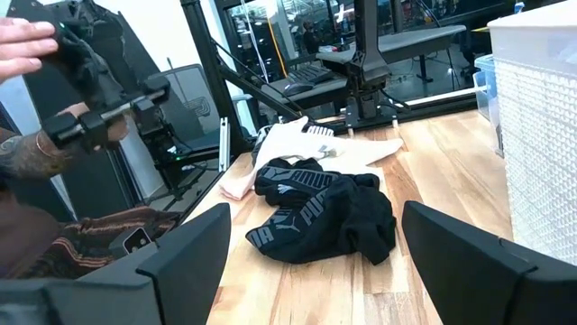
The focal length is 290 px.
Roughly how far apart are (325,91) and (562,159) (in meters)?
0.956

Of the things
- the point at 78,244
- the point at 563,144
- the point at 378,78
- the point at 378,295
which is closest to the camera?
the point at 563,144

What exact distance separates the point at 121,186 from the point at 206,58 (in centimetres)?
163.9

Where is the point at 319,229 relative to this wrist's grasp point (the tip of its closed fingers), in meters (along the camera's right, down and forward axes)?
(0.022, 0.058, 0.234)

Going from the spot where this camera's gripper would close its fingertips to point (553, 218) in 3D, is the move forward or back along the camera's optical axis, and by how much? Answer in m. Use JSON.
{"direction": "forward", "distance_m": 0.097}

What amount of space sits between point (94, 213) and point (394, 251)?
7.642 ft

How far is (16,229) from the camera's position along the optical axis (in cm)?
48.8

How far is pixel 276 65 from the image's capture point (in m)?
3.248

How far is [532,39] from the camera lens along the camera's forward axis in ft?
0.614

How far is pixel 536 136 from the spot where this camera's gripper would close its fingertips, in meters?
0.191

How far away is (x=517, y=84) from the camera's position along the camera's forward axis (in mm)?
212

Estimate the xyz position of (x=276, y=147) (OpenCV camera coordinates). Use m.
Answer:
(-0.033, -0.035, 0.631)

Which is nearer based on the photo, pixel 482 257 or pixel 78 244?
pixel 482 257

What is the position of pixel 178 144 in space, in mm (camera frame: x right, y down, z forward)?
(-346, -58, 898)

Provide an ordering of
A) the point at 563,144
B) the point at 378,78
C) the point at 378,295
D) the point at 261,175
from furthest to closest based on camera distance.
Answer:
the point at 378,78, the point at 261,175, the point at 378,295, the point at 563,144

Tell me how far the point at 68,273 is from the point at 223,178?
33.2cm

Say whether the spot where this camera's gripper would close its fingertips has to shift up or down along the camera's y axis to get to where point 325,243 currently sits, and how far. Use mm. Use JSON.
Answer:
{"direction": "down", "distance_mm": 75}

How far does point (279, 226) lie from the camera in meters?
0.359

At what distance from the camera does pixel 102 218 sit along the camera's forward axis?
0.633m

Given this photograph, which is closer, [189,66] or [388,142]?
[388,142]

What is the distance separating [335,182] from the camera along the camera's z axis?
366mm

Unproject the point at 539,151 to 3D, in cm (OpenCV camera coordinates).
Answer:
(17.4, -0.9, 20.4)

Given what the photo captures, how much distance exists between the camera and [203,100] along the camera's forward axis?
277.1cm

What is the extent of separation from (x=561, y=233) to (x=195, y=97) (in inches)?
112.55

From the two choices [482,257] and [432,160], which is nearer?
[482,257]

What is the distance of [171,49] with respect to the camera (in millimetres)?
2692

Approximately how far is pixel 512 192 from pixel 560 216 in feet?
0.207
